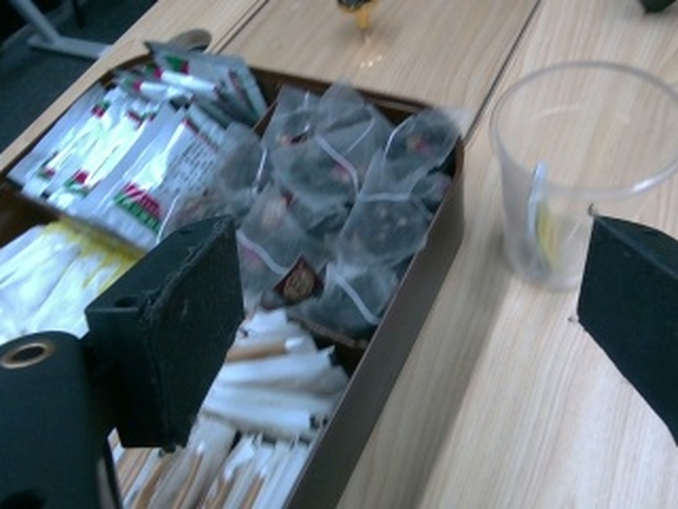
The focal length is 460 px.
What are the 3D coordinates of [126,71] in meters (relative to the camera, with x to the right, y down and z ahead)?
(-0.133, -0.116, 0.301)

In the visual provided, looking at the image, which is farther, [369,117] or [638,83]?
[369,117]

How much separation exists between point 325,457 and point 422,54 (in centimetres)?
30.1

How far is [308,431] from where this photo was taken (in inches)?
6.90

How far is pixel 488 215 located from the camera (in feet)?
0.865

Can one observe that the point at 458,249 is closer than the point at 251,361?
No

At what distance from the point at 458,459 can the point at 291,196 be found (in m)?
0.143

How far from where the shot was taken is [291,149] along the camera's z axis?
238 millimetres

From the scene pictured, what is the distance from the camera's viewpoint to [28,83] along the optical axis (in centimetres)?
188.4

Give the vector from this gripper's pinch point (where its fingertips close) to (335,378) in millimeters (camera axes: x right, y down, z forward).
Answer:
(-15, 54, 78)

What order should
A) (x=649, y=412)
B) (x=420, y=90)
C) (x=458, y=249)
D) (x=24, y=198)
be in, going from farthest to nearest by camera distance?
(x=420, y=90) > (x=24, y=198) > (x=458, y=249) > (x=649, y=412)

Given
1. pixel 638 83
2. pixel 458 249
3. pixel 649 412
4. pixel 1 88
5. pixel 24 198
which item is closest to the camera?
pixel 638 83

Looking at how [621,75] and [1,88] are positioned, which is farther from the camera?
[1,88]

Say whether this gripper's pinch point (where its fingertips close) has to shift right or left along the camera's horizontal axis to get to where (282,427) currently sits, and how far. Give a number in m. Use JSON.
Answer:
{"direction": "left", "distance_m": 0.035}

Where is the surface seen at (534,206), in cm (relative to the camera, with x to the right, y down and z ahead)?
(7.5, -1.8, 17.1)

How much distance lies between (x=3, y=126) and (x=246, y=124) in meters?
1.919

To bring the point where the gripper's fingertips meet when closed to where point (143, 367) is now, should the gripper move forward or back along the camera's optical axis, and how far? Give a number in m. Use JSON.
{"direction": "back", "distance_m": 0.036}

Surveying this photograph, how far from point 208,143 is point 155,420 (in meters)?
0.220

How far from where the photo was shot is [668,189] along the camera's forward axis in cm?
24.3

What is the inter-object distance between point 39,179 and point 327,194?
7.15 inches

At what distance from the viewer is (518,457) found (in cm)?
19.7

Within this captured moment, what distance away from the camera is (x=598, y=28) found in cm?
32.3

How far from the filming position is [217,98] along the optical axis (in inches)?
10.67

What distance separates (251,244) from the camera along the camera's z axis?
211 millimetres

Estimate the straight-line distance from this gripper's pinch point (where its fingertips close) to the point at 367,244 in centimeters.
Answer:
9.8

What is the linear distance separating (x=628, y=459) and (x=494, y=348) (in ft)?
0.237

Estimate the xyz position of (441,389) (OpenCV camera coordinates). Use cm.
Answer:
(5.0, 6.6, 22.0)
